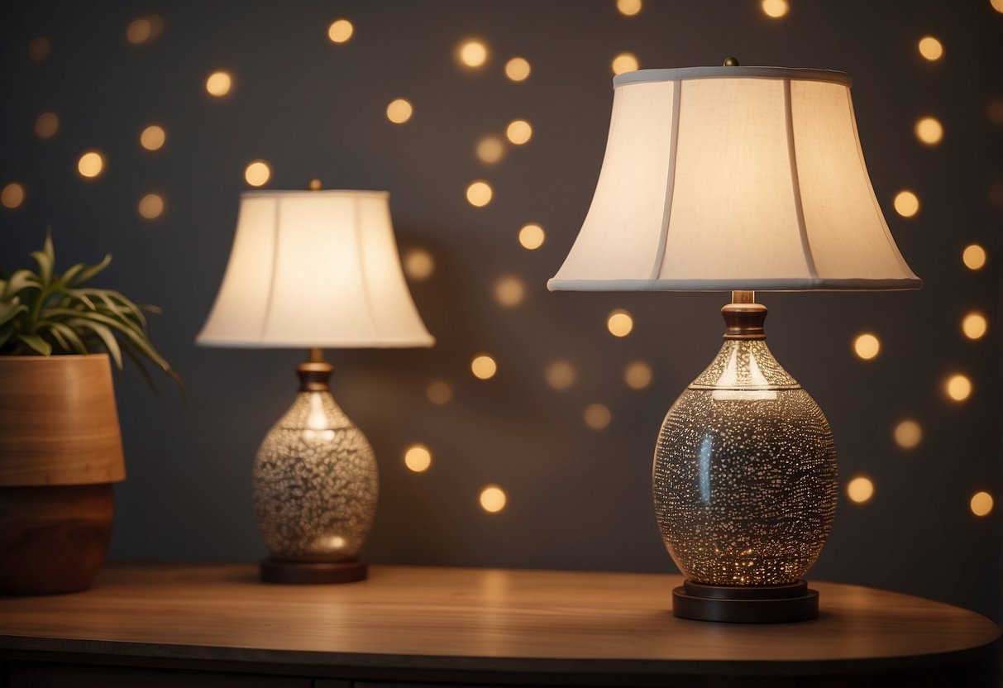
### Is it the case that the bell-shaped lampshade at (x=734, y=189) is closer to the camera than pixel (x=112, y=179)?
yes

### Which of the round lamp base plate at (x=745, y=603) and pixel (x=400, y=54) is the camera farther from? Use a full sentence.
Between the round lamp base plate at (x=745, y=603) and pixel (x=400, y=54), the more distant from the lens is pixel (x=400, y=54).

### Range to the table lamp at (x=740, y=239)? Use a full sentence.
The table lamp at (x=740, y=239) lies at roughly 176.1 cm from the camera.

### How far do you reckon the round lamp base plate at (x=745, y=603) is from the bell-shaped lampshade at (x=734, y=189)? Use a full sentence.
The segment joining the round lamp base plate at (x=745, y=603) and the bell-shaped lampshade at (x=734, y=189) has a length of 42.1 cm.

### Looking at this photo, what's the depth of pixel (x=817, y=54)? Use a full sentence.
From where the picture was taken, pixel (x=817, y=54) is about 225.9 cm away.

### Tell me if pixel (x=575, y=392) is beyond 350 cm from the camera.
no

